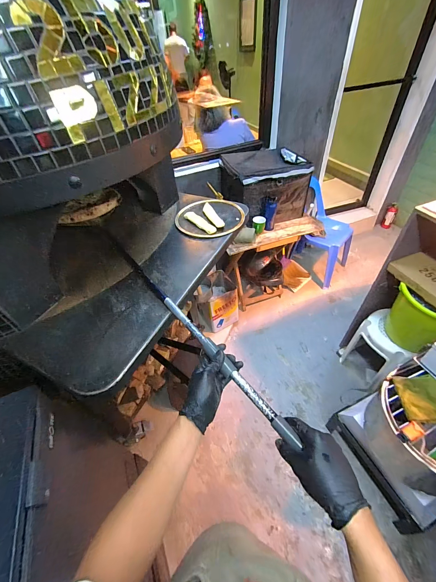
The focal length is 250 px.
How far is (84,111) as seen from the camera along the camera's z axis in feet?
1.340

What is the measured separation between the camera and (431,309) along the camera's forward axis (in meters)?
1.080

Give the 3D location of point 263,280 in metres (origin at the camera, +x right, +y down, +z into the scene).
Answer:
(0.343, -0.083, 1.926)

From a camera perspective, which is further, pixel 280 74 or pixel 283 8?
pixel 280 74

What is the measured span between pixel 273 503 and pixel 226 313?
3.482 feet

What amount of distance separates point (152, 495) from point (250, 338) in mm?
1553

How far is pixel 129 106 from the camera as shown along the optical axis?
0.456 metres

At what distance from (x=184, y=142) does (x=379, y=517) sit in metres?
2.859

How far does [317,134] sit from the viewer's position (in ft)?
5.924

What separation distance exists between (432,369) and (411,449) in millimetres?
284

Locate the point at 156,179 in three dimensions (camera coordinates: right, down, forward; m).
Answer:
(-0.216, -0.391, 0.893)

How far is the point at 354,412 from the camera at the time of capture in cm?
122.9

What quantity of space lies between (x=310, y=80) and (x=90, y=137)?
5.781ft

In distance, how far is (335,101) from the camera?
1.696 meters

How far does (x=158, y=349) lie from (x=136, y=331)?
796mm

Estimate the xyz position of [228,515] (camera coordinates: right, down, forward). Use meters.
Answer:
(0.049, 1.086, 1.234)

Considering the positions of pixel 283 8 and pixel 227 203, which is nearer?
pixel 227 203

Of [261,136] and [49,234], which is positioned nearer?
[49,234]

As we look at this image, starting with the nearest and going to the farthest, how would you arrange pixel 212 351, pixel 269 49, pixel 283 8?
pixel 212 351 < pixel 283 8 < pixel 269 49

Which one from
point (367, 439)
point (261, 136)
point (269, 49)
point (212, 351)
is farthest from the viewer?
point (261, 136)

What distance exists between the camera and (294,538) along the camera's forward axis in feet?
3.829

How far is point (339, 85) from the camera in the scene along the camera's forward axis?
164.5cm

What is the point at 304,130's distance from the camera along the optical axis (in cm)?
178.2
